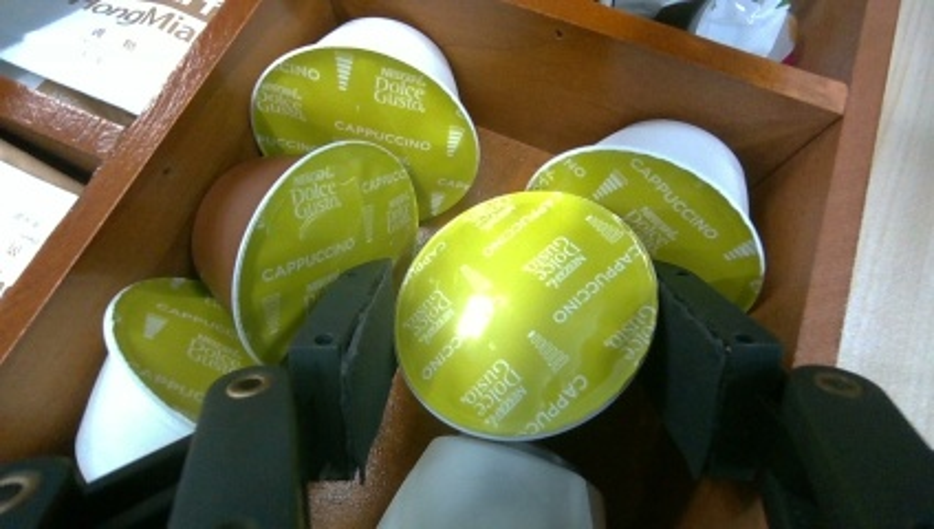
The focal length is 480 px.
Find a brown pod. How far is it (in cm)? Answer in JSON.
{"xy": [313, 243], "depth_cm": 9.3}
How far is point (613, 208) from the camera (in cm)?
9.4
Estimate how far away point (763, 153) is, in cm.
10.8
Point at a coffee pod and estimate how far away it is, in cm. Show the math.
Location: (520, 314)
Endpoints: (397, 315), (655, 315)
Span in pixels = 655 - 397 = 258 px
Actual span ≈ 4.5 cm
Distance = focal length * actual span / span in pixels = 480 * 4.5 / 258 = 8.4 cm
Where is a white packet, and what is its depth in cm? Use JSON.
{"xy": [104, 45], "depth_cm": 10.9}
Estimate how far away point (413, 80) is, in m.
0.098
